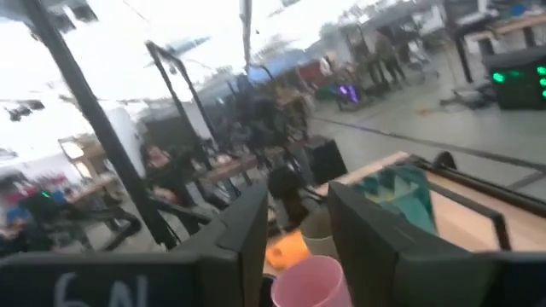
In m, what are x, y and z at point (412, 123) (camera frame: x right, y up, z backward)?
(1.854, 0.400, -3.668)

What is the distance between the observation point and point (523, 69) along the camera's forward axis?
2594 millimetres

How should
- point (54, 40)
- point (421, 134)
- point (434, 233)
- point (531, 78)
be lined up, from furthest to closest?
point (421, 134), point (531, 78), point (54, 40), point (434, 233)

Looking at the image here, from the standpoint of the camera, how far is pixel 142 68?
388.3 cm

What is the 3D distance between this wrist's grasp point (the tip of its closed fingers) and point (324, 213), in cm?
29.6

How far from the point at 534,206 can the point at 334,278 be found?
0.383 meters

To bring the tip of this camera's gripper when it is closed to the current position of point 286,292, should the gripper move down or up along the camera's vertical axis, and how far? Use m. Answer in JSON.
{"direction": "down", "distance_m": 0.147}

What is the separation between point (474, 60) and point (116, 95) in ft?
15.492

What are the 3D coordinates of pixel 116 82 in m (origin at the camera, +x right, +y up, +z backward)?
(-2.148, 0.981, -3.813)

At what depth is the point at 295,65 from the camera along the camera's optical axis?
15.236 ft

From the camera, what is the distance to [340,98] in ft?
15.564

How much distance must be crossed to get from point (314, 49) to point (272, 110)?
434.2 centimetres

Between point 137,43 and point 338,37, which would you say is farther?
point 338,37

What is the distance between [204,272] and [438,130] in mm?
3675

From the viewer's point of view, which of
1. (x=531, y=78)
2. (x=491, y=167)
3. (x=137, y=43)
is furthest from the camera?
(x=137, y=43)

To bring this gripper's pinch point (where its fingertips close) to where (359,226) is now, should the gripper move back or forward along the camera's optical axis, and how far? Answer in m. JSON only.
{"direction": "back", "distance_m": 0.031}

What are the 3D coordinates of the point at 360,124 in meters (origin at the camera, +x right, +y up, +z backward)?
(1.389, 0.450, -4.391)

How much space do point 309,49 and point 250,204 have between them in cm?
487.2

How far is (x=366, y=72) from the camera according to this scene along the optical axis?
463.1cm

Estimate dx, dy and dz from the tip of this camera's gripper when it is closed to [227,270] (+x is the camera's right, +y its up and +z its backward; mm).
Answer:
(-19, -5, 54)

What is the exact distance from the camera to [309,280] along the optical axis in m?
0.343

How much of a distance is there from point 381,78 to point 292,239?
4575 mm

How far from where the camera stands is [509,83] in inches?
107.56

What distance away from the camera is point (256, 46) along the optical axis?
179.19 inches

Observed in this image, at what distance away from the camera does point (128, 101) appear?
12.735ft

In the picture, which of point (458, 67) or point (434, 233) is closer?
point (434, 233)

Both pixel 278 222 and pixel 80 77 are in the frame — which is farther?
pixel 278 222
